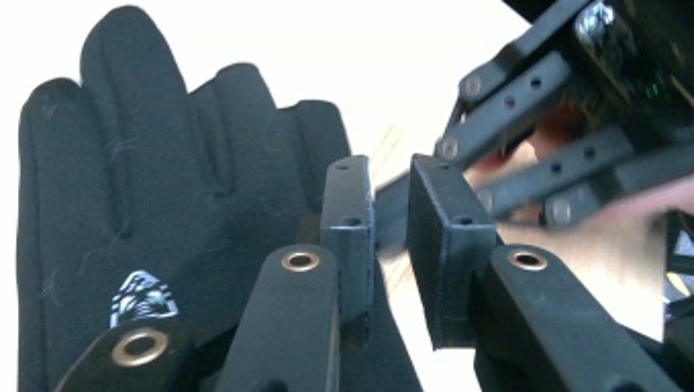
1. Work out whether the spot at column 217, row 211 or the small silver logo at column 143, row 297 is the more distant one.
the spot at column 217, row 211
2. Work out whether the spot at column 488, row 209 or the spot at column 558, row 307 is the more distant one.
the spot at column 488, row 209
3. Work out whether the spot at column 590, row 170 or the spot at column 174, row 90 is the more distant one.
the spot at column 174, row 90
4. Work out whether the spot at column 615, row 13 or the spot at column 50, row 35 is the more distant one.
the spot at column 50, row 35
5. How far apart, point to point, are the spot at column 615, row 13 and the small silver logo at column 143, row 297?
16.5 centimeters
